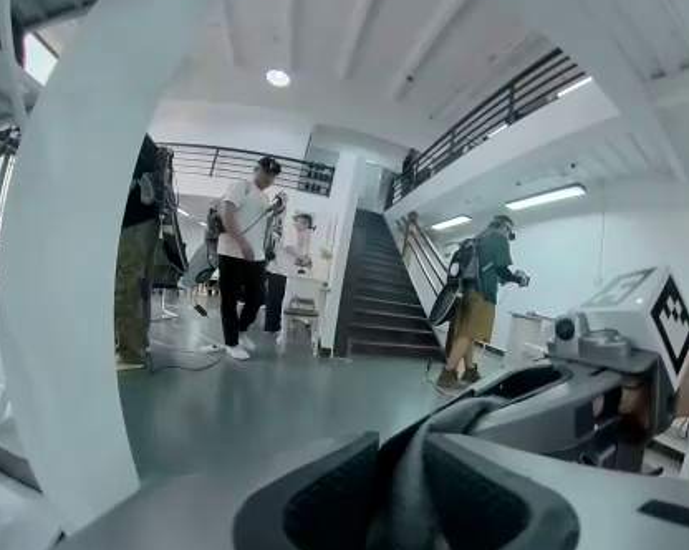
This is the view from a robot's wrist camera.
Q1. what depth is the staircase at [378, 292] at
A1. around 3.58 meters

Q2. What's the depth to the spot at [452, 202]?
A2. around 4.00 meters

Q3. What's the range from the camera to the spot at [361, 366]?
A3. around 2.23 meters

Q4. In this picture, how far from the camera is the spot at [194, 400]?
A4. around 1.25 meters

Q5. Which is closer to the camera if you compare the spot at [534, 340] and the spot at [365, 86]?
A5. the spot at [534, 340]

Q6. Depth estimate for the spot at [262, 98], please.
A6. around 5.92 meters

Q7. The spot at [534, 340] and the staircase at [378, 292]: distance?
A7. around 2.18 meters

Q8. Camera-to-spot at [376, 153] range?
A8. around 7.01 meters

